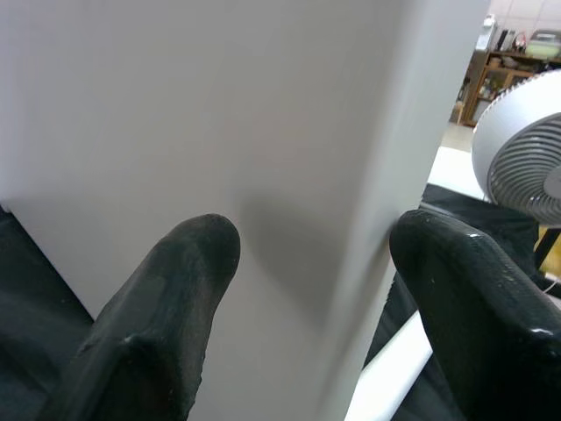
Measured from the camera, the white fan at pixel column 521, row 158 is 51.8 cm away.
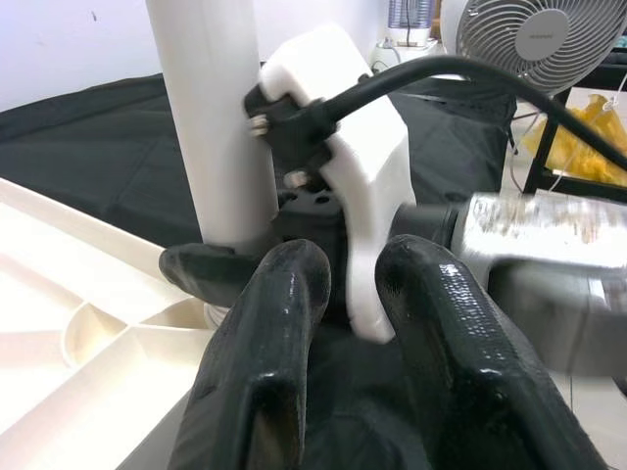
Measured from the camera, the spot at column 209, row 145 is 14.6 cm away.
